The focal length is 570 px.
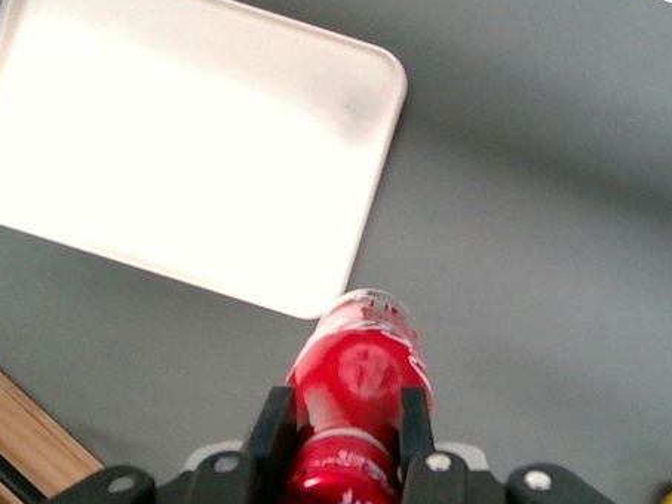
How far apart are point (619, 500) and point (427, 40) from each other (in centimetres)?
49.8

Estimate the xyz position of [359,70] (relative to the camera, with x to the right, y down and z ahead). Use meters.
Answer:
(0.023, -0.173, 0.533)

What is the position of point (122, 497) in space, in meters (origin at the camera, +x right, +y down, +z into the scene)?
(-0.037, 0.043, 0.104)

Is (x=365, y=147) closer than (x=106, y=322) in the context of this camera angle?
Yes

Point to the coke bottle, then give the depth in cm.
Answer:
(350, 423), 14.3 cm

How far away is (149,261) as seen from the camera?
566mm

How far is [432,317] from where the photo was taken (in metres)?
0.559

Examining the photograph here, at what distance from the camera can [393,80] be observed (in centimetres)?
53.2

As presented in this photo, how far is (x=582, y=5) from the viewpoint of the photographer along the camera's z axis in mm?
515

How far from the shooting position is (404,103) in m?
0.535

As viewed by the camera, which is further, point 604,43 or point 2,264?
point 2,264

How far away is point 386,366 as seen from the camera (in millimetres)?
166

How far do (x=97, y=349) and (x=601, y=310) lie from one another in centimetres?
49.7

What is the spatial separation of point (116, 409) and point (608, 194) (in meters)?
0.528

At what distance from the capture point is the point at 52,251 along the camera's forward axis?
0.571 m

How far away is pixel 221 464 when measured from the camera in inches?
4.41

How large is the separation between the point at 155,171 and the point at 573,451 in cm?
49.7
